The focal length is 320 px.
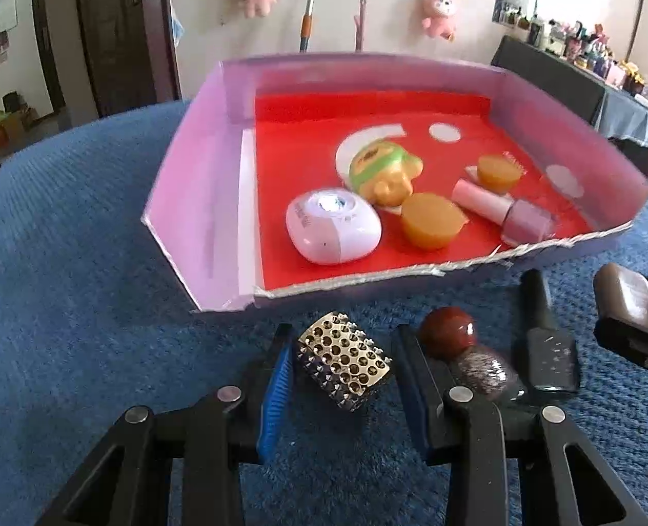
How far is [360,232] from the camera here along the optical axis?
0.142 meters

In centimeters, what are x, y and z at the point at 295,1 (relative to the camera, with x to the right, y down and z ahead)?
(-12.3, -93.8, 84.4)

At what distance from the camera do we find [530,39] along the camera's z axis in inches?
36.63

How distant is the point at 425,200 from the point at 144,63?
2.233 ft

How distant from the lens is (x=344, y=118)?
0.261m

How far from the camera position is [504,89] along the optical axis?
0.857ft

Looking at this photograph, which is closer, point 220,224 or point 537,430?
point 537,430

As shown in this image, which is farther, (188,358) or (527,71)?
(527,71)

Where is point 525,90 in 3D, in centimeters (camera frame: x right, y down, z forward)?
(21.0, -18.3, 24.7)

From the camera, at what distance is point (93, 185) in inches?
7.96

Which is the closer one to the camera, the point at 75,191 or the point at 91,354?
the point at 91,354

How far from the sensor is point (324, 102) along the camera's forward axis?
0.249 metres

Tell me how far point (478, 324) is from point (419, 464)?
74mm

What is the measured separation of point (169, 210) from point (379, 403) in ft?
0.359

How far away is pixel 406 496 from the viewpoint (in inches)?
3.54

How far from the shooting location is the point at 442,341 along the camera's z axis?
0.376 ft

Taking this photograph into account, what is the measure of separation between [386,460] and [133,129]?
34.5 cm

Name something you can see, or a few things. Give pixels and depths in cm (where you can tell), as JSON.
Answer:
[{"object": "red-capped glitter bottle", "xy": [468, 351], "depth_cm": 11.0}, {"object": "blue tablecloth", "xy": [63, 259]}, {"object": "dark nail polish bottle", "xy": [548, 357], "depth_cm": 10.8}, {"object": "studded gold cuff", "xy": [344, 367], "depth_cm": 10.9}]
